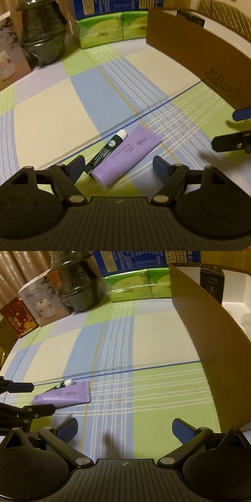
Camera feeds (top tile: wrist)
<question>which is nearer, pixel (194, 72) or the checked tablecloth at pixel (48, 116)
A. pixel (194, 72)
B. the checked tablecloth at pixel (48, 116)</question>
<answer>B.</answer>
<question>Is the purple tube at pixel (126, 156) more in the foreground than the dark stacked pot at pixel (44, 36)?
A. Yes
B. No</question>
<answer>A.</answer>
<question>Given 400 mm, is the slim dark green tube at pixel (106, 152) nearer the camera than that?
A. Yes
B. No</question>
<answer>A.</answer>
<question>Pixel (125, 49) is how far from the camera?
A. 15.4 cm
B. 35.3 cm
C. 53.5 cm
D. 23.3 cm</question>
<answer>B.</answer>
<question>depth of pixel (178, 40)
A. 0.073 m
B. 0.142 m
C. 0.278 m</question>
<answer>C.</answer>
